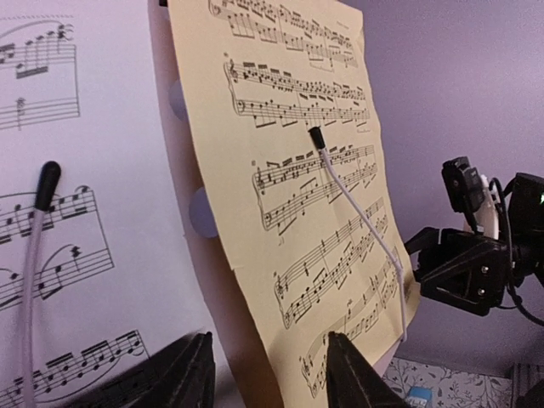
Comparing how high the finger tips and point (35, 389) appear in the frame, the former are higher.
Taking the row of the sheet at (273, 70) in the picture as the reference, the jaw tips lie below it.
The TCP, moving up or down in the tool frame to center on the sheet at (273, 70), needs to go 8.8 cm up.
